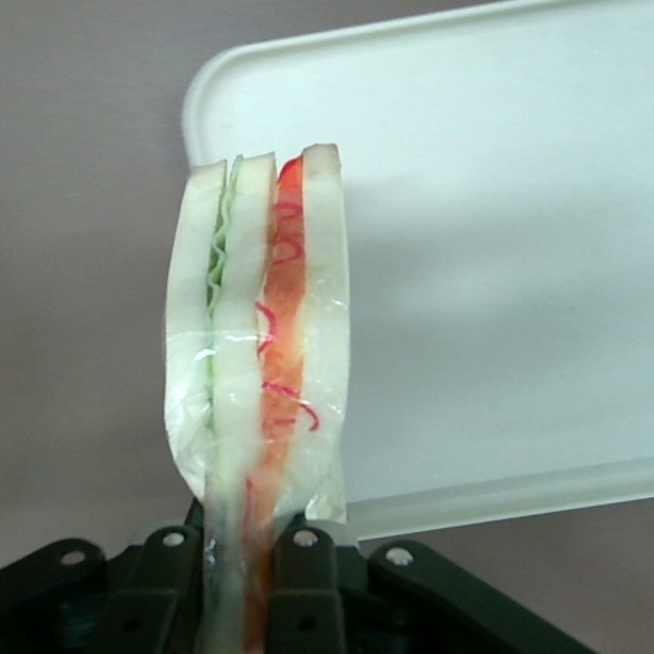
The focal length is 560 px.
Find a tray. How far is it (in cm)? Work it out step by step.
Position in the image: (556, 248)
Edges: (465, 9), (539, 512)
Span in pixels = √((539 - 465)² + (512 - 9)²) = 508 px
True span ≈ 27.3 cm
Depth = focal length · true span / span in pixels = 560 · 27.3 / 508 = 30.1 cm
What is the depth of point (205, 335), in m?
0.139
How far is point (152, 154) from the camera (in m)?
0.275
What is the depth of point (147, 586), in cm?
9.8
